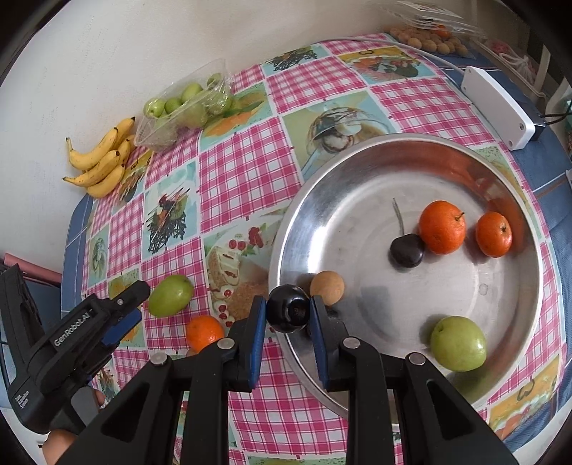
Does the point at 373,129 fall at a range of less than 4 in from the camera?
Nope.

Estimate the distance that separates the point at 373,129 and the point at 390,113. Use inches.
Roughly 1.4 in.

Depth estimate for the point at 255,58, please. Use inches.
Roughly 11.8 in.

